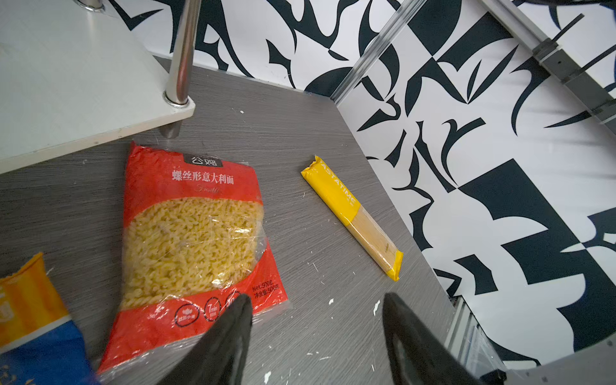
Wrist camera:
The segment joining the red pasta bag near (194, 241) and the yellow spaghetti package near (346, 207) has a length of 30.9 cm.
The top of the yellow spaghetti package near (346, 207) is 2.8 cm above the table.
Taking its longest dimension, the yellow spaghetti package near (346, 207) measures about 30.1 cm.
